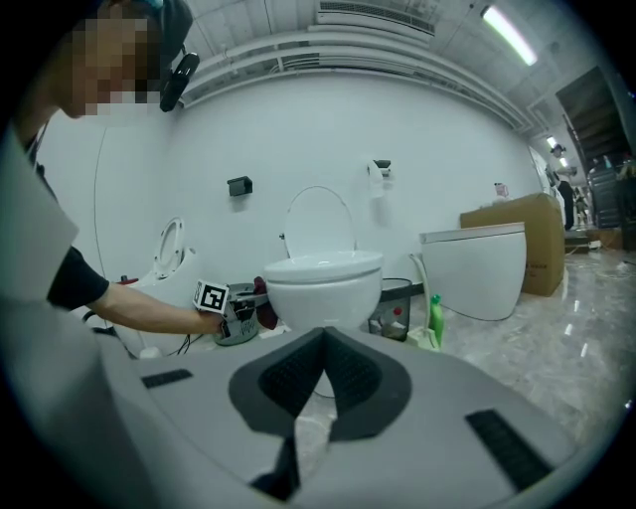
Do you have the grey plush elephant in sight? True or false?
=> False.
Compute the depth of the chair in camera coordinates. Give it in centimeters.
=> No chair in view, so I can't say.
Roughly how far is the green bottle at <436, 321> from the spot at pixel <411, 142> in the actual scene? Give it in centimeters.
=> ~154.9 cm.
